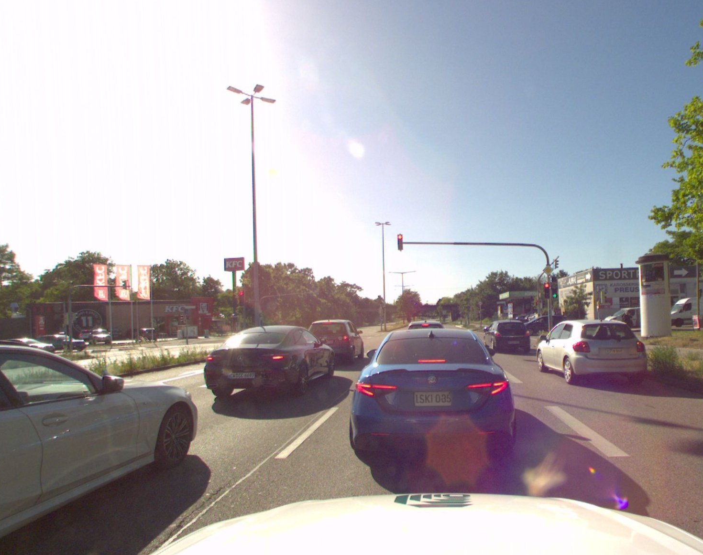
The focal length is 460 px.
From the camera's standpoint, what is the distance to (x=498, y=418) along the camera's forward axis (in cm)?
439

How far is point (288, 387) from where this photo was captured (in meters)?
9.39

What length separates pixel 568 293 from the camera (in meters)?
60.9

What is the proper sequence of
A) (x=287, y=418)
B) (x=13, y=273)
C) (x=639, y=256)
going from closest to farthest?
(x=287, y=418), (x=639, y=256), (x=13, y=273)

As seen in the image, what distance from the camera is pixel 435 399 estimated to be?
179 inches

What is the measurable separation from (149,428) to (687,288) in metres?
60.8

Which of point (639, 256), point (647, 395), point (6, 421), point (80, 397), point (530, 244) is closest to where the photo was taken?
point (6, 421)

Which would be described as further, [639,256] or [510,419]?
[639,256]

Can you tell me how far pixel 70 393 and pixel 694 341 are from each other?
62.5 ft

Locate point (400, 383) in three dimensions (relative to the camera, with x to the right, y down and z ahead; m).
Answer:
(0.53, 1.06, 4.59)

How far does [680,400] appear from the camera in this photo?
24.5 ft

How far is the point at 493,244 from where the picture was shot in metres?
24.1

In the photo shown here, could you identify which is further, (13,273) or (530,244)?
(13,273)

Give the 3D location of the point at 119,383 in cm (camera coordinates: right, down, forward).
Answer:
(-189, 90, 423)

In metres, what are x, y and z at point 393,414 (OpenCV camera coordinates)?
(0.46, 1.36, 4.57)

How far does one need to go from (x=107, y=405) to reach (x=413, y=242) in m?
21.5

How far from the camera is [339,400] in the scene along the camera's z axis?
8.73 meters

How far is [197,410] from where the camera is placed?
565 cm

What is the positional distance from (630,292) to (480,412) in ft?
183

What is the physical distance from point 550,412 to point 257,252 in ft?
73.9

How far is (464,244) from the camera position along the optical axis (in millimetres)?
24327

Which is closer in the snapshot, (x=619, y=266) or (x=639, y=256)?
(x=639, y=256)

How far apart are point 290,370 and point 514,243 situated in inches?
717
